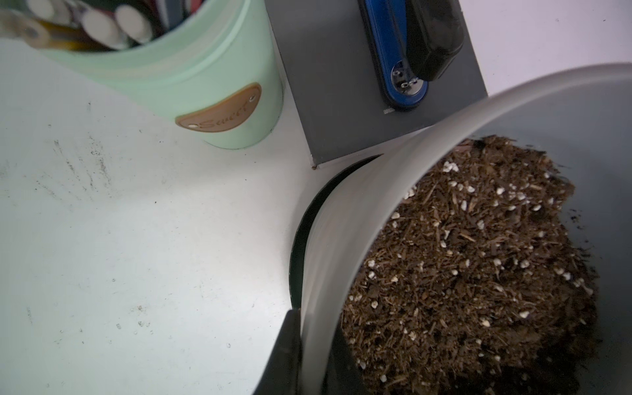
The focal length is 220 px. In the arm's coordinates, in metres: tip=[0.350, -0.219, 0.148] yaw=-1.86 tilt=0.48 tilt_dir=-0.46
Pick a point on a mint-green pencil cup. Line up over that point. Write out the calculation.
Mint-green pencil cup: pixel (202, 76)
Where the gripper would land: (312, 320)
Error right in the image ≈ -0.049 m
Error up in the image ≈ 0.102 m
Image right, in the arm's axes = (cos(yaw), sin(yaw)) = (cos(-1.86), sin(-1.86)) = (-0.285, -0.958)
Image up, in the arm's axes = (-sin(yaw), cos(yaw)) = (0.958, -0.285)
Move = error right * image right + error up * image up = -0.049 * (-0.285, -0.958) + 0.102 * (0.958, -0.285) = (0.112, 0.018) m
Goal = tip + move = (0.350, -0.219) + (0.112, 0.018) = (0.462, -0.201) m
Length of the move = sqrt(0.112^2 + 0.018^2) = 0.113 m
Lined up to begin with (within 0.02 m)? 0.113 >= 0.02, so no
